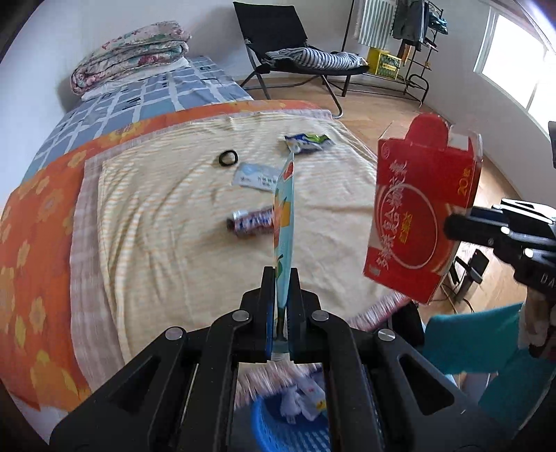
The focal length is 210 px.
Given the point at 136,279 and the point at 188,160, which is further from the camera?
the point at 188,160

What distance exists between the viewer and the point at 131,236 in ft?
0.83

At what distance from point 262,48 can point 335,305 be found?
1.52m

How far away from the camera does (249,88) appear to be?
1.44 m

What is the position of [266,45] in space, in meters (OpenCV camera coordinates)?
(-0.084, -1.204, 1.115)

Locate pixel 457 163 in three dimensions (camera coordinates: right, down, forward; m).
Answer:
(0.122, -0.038, 0.104)

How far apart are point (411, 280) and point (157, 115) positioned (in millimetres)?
735

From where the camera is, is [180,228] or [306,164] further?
[306,164]

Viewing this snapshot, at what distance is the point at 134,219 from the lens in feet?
0.88

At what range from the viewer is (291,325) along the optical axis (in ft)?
0.25

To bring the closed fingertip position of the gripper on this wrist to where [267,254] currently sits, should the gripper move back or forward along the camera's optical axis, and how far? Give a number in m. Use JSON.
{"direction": "forward", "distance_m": 0.143}

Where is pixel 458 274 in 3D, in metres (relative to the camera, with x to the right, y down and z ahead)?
(0.727, 0.222, 0.621)

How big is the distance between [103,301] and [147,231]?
0.395 ft

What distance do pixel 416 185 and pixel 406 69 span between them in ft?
9.26

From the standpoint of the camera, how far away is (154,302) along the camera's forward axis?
0.21 meters

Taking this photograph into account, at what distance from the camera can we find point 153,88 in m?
0.71

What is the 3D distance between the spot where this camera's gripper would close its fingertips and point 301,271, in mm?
141

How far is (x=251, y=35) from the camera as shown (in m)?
1.06

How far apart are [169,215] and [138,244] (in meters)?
0.06

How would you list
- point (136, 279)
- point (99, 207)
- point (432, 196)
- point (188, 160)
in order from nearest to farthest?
point (432, 196) < point (136, 279) < point (99, 207) < point (188, 160)

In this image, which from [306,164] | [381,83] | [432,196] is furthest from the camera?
[381,83]

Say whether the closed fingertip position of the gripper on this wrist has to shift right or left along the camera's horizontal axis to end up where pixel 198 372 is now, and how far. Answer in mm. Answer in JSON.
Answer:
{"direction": "left", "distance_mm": 24}

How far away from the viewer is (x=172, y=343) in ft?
0.20

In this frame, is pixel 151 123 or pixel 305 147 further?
pixel 151 123

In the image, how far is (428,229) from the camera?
13.5 cm

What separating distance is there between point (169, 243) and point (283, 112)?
43.2 cm

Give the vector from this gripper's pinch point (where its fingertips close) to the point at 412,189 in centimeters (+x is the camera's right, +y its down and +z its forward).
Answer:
(9.9, -5.7, 0.6)
